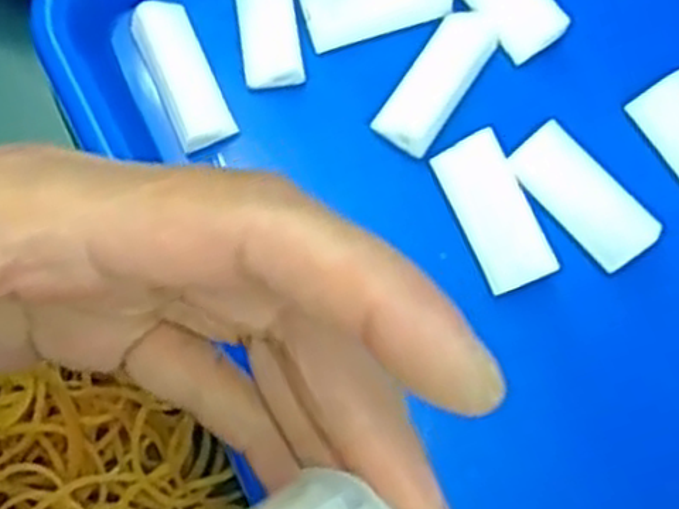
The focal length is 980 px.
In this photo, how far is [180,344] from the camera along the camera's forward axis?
19.4cm

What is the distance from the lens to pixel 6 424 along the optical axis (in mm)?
264

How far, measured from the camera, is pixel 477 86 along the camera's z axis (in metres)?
0.312

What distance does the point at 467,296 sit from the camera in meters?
0.300

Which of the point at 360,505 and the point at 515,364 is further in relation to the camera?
the point at 515,364

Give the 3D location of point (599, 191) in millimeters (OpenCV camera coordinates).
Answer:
(75, -19, 301)

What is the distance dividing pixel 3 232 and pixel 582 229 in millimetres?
199

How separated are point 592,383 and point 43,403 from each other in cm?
15.9

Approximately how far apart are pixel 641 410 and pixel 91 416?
0.519 ft

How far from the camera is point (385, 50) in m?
0.312

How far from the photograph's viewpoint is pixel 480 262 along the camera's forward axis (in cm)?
30.0

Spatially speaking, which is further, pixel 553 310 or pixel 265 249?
pixel 553 310

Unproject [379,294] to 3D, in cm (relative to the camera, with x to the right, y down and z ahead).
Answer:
(0.5, 0.6, 13.7)

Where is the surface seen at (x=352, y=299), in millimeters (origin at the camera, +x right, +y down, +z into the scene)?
(2, 6, 138)

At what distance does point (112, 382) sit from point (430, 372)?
0.159 m

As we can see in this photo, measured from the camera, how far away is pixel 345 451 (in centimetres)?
16.6

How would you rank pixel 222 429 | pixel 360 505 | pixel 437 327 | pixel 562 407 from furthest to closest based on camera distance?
pixel 562 407 → pixel 222 429 → pixel 360 505 → pixel 437 327

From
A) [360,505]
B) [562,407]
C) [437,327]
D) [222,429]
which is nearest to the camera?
[437,327]

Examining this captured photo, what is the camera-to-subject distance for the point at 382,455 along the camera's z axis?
16.5 centimetres

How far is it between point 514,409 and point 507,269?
4.1 cm

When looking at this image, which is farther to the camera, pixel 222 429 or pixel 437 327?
pixel 222 429

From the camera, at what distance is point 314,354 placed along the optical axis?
0.168 m

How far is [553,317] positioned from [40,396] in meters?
0.152
